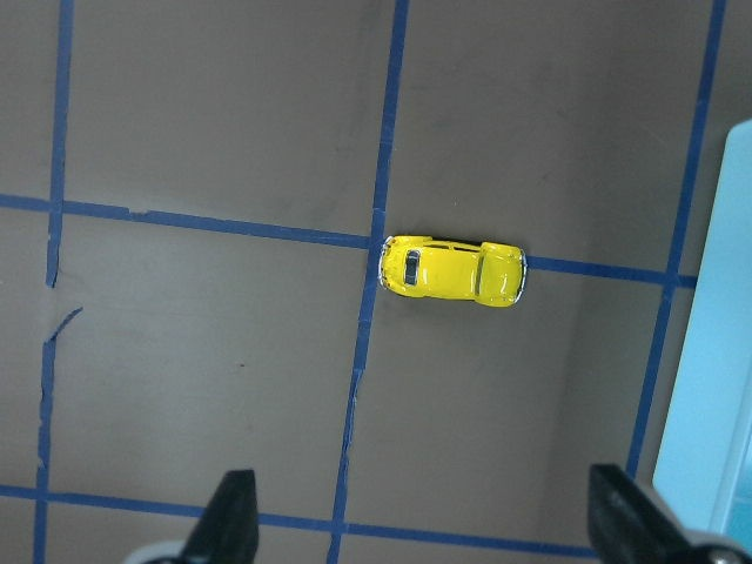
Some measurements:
### What's the straight-line gap from fingertip to the yellow beetle car?
0.248 metres

